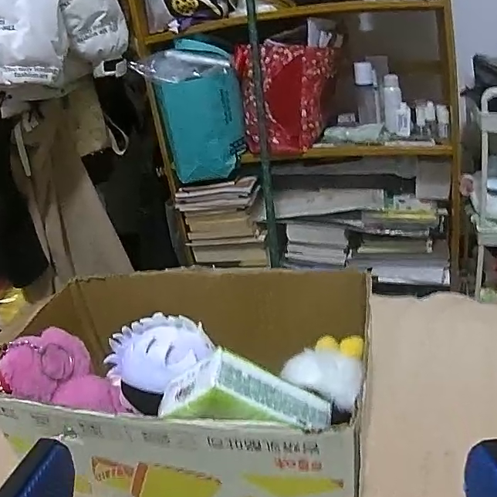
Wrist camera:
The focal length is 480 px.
Is the green tissue pack under 40 millimeters wide?
[a] Yes
[b] No
[a] Yes

Measured against the green tissue pack, does the pink plush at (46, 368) sit left or right in the frame?
[a] right
[b] left
[b] left

